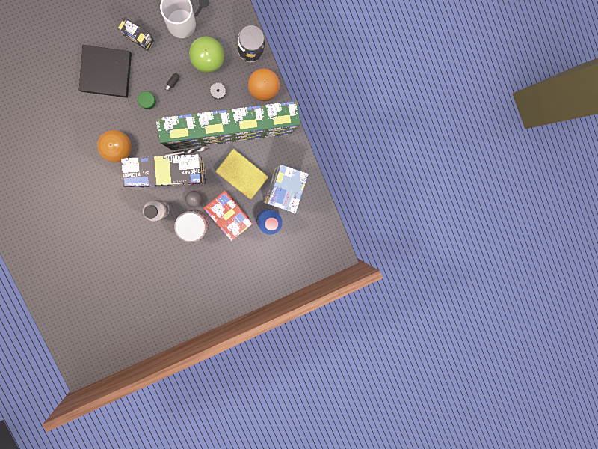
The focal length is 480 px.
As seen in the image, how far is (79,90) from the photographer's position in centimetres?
117.0

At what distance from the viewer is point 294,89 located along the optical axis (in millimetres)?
1955

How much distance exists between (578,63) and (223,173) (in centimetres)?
175.7

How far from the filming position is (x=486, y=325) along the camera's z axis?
2.136 meters

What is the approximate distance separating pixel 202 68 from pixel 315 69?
88.0cm

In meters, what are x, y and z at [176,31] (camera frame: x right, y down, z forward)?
(-0.294, -0.462, 1.159)

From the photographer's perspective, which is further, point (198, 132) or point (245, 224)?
point (245, 224)

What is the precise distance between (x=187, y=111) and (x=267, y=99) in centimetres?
20.4

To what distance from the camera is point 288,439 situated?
80.96 inches

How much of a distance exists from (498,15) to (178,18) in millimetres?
1462

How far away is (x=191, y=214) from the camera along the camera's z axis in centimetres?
113.8

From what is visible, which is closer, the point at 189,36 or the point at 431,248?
the point at 189,36

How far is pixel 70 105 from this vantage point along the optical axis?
1190 millimetres

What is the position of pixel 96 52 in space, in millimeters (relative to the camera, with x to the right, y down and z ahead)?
(-488, -416, 1169)

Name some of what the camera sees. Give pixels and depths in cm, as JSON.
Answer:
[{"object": "bottle", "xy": [269, 221], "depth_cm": 112.3}, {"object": "box", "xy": [163, 170], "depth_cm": 102.3}, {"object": "jar", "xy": [250, 43], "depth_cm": 113.7}]

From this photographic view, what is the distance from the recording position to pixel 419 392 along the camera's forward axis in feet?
6.950

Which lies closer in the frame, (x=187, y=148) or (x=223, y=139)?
(x=223, y=139)

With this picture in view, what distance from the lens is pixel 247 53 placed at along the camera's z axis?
3.802ft
